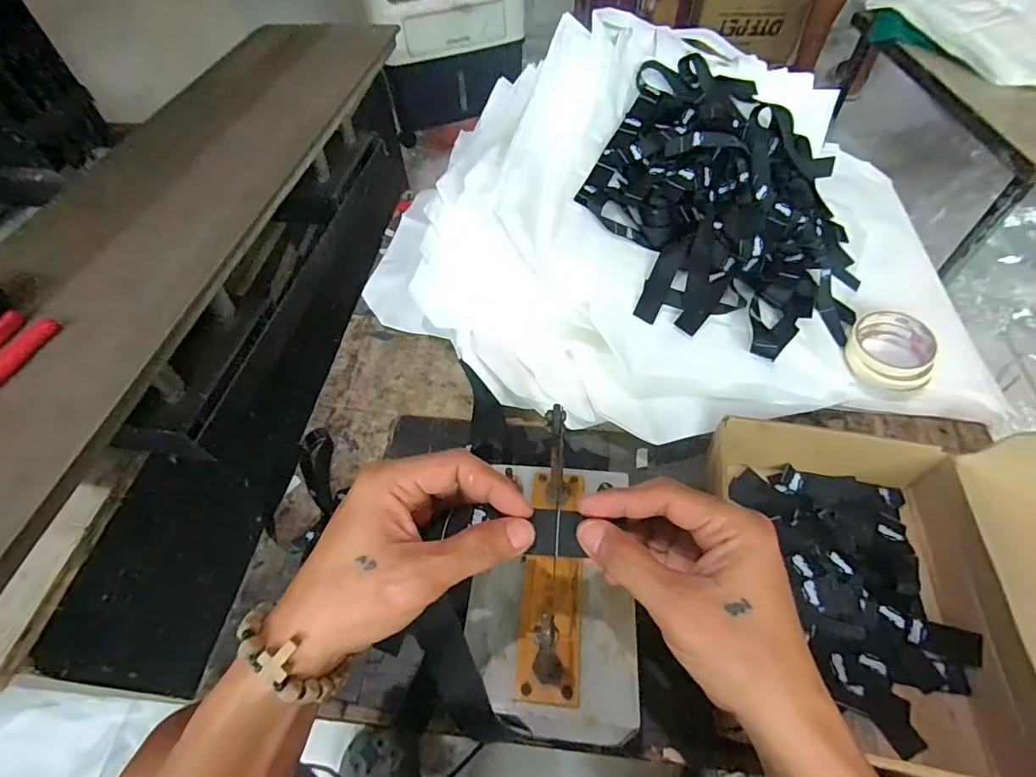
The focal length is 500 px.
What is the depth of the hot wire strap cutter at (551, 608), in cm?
31.4
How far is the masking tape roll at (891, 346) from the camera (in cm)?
56.6
